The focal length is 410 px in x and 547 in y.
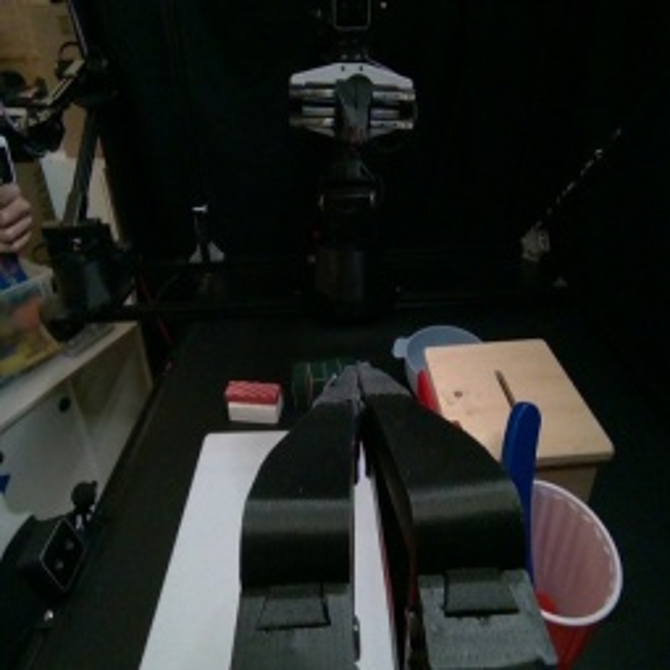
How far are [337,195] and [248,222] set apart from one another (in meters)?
0.28

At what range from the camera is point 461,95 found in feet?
2.66

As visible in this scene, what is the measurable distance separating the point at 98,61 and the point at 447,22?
2.202 ft

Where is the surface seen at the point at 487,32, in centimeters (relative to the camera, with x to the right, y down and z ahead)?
(28.8, -42.8, 77.0)

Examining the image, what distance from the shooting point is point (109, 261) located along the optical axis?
2.604 feet

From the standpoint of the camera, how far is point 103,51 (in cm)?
80.1

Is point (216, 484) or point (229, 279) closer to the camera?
point (216, 484)

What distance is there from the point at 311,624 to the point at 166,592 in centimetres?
41.9

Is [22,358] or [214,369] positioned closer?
[214,369]

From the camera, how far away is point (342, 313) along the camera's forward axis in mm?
736

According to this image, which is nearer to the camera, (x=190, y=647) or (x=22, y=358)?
(x=190, y=647)

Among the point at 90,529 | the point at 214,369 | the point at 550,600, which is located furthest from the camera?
the point at 214,369

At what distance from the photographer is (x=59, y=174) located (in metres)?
1.22

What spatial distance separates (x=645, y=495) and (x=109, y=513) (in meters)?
0.63

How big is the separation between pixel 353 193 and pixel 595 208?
0.42 metres

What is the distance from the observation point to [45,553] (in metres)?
0.40

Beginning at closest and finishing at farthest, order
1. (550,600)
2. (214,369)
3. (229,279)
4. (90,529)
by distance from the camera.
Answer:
(550,600), (90,529), (214,369), (229,279)

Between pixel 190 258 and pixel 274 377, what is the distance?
1.341 feet

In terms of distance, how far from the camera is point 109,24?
30.42 inches

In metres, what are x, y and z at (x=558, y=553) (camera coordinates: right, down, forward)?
(0.192, 0.141, 0.350)

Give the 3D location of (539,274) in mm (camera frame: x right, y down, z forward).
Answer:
(432, -96, 861)

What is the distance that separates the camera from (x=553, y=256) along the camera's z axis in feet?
2.79

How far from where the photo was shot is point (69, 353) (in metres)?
1.14
